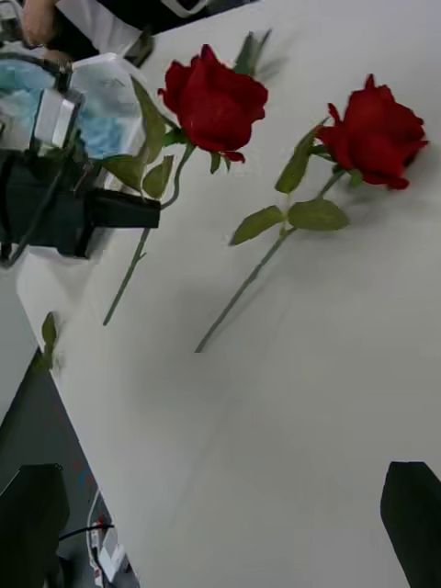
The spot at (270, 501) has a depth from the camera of 308 mm.
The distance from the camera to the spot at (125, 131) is 751 mm.
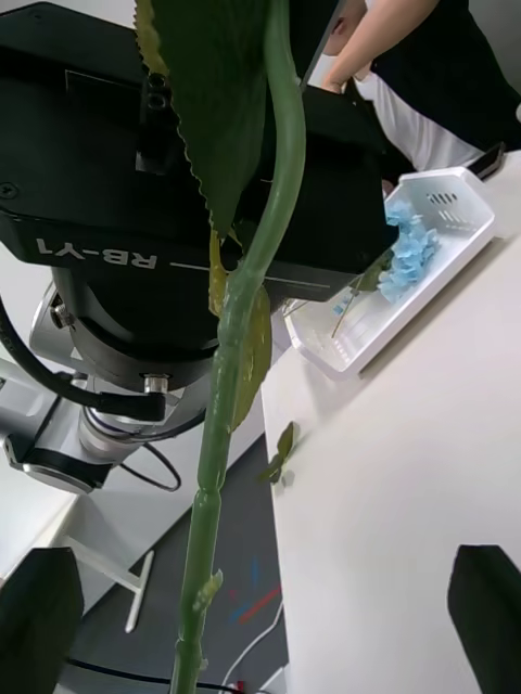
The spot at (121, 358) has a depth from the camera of 169 mm.
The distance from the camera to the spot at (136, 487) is 2964 mm.
